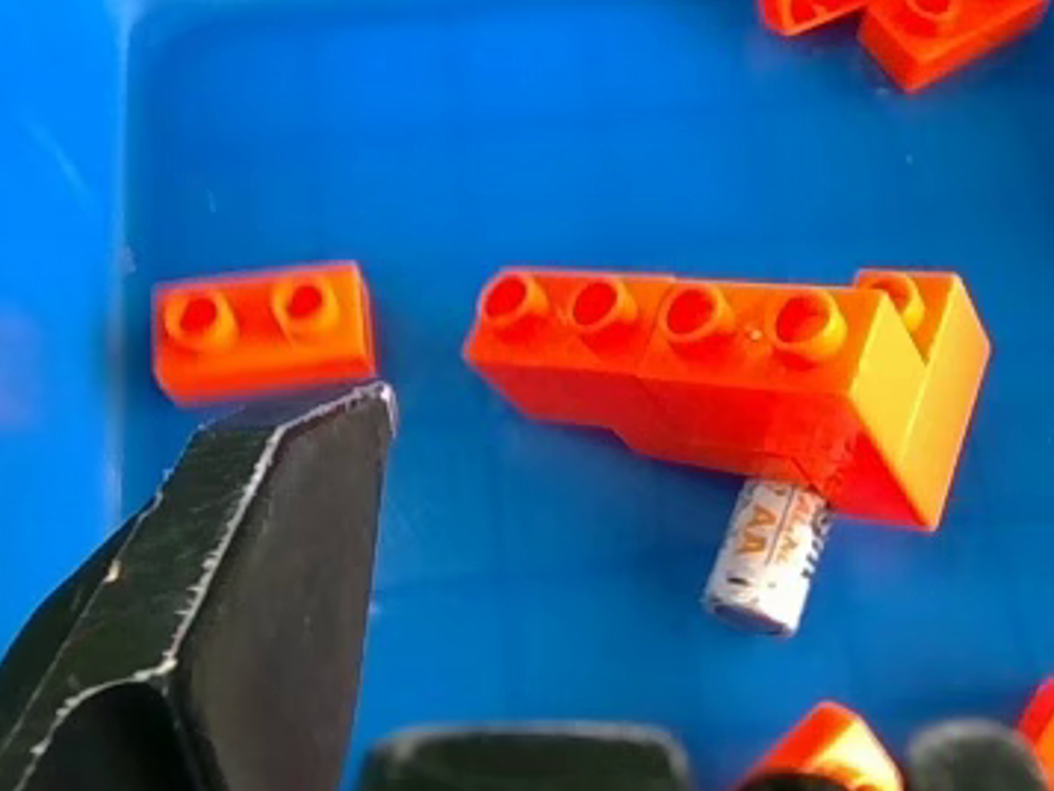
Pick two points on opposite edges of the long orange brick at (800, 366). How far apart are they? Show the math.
Real size ≈ 7.0 cm
Opposite edges: (494, 279), (971, 415)
Size in the image = √((971 − 494)² + (415 − 279)²) = 496 px
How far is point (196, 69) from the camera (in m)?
0.196
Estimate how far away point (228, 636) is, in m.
0.063
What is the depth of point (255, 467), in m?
0.074
